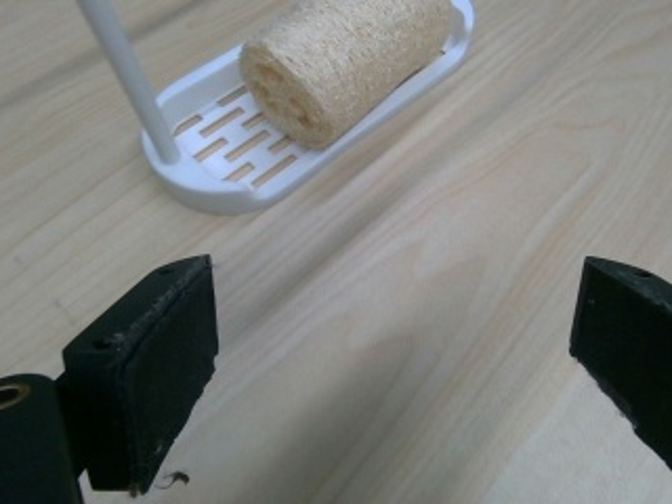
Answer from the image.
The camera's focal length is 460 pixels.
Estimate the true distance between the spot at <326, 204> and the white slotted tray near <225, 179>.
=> 4.2 centimetres.
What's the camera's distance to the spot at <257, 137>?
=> 19.6 centimetres.
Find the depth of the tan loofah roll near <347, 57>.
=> 16.4 centimetres.
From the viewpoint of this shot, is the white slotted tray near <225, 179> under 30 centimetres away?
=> Yes.
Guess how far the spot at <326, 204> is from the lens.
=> 18.2 centimetres.
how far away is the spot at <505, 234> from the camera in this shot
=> 17.6 centimetres.
